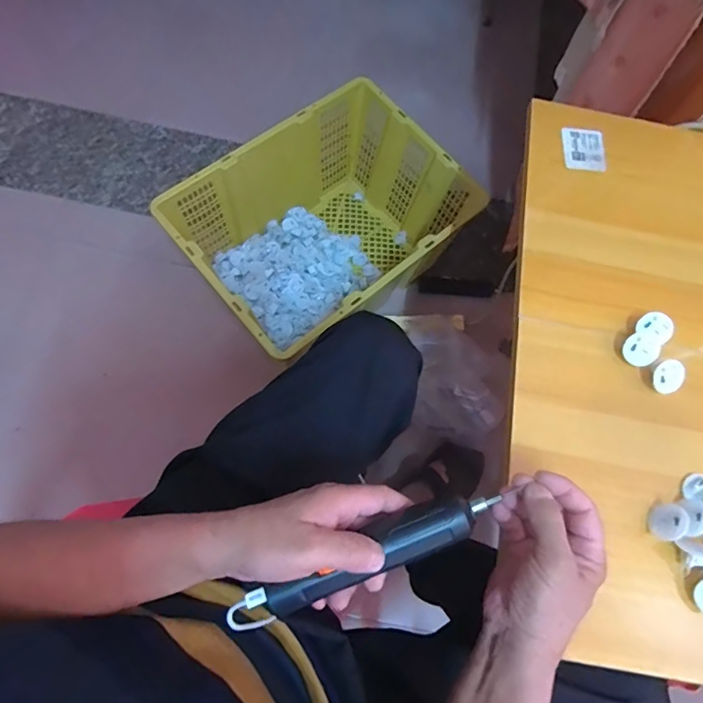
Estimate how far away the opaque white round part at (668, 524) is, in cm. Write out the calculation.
Endpoints: (647, 522), (689, 522)
Physical size ≈ 3.7 cm
Size in pixels = 689 - 647 = 42 px
Focal length ≈ 470 px
Depth = focal length × physical size / size in pixels = 470 × 3.7 / 42 = 41.4 cm
